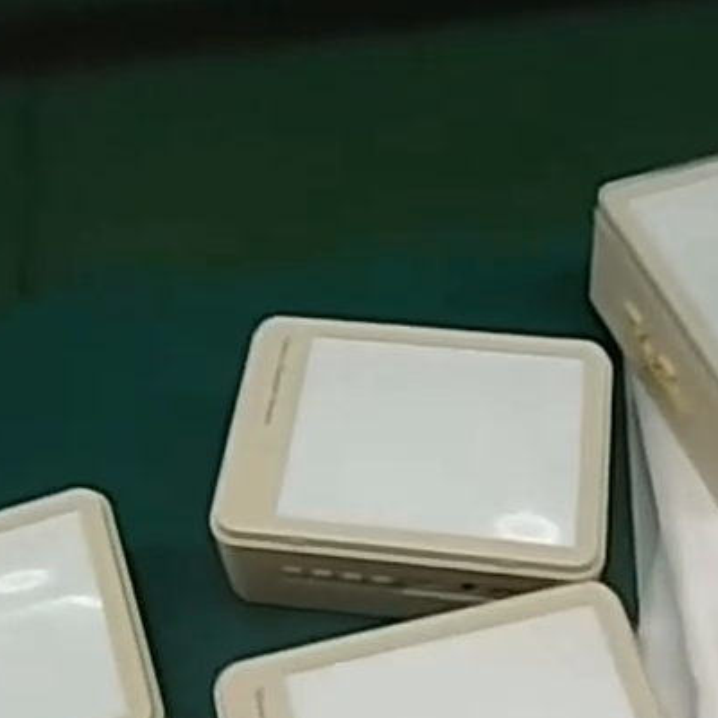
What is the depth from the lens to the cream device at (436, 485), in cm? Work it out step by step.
Edge pixels: (220, 467), (611, 467)
Actual size across the view ≈ 14.9 cm
Apparent size = 611 − 220 = 391 px
Focal length ≈ 1300 px
Distance from the camera = focal length × actual size / apparent size = 1300 × 14.9 / 391 = 49.5 cm
